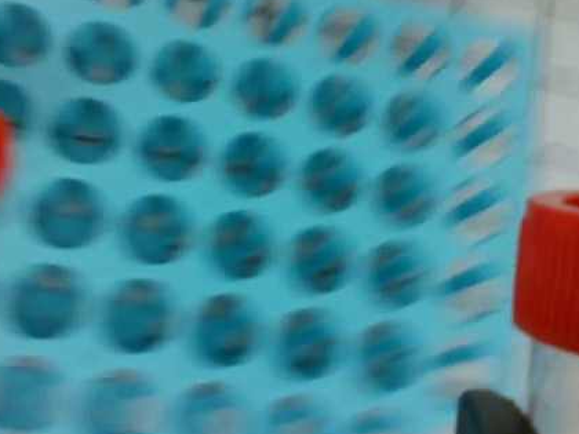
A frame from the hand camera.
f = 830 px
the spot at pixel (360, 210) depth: 32.8 centimeters
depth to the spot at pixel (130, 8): 32.2 centimeters
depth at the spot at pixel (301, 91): 33.3 centimeters
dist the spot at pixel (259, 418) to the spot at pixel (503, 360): 10.3 centimeters
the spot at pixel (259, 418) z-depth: 30.0 centimeters
